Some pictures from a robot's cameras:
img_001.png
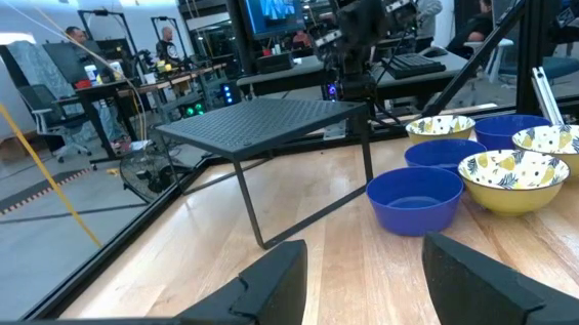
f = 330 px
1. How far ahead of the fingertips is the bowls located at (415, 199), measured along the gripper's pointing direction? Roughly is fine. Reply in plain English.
Around 34 cm to go.
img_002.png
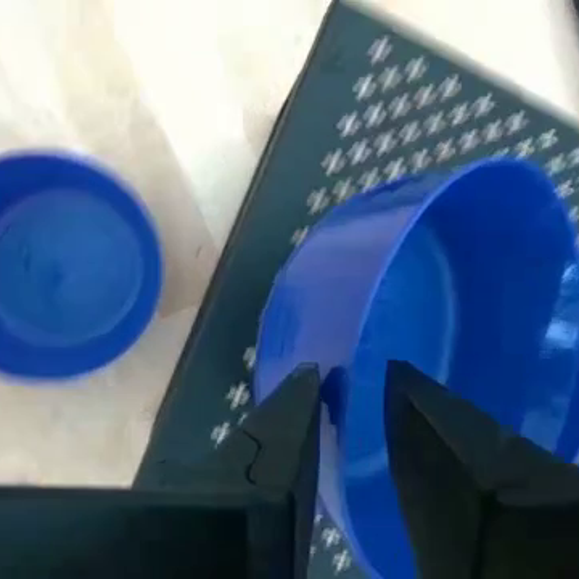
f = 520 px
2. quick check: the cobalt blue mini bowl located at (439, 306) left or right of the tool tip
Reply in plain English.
That's right.
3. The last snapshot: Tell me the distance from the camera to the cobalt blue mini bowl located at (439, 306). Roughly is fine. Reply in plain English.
It's about 17 cm away.
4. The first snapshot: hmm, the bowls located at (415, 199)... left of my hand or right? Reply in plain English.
I'd say right.
